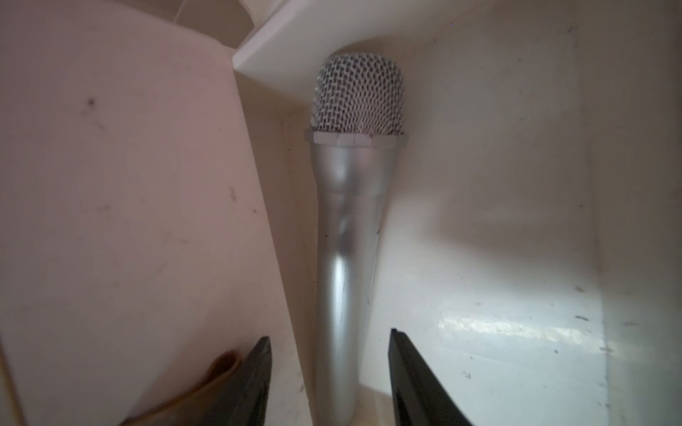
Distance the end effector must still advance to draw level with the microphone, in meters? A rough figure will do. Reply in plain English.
About 0.05 m.
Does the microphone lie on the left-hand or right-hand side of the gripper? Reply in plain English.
Right, judging by the image.
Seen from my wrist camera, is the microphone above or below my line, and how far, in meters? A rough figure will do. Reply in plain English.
Target offset 0.07 m up.
